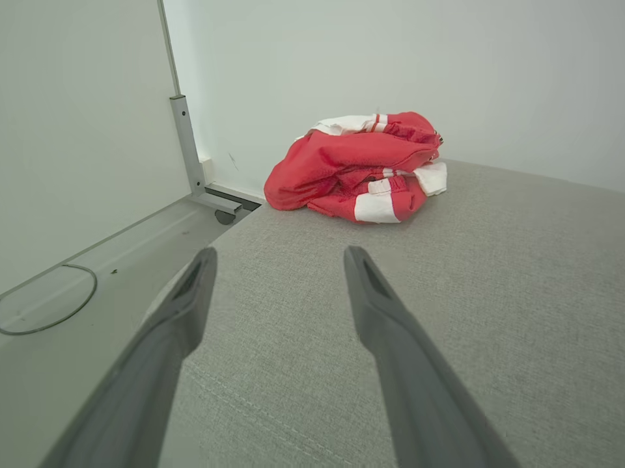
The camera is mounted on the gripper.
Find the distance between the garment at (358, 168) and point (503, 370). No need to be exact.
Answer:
around 23 cm
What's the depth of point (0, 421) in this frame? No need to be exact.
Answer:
around 42 cm
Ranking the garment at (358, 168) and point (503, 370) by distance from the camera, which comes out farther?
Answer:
the garment at (358, 168)
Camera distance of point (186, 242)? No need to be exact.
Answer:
around 90 cm
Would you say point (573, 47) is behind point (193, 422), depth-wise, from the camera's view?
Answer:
yes
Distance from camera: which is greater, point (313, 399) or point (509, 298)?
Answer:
point (509, 298)
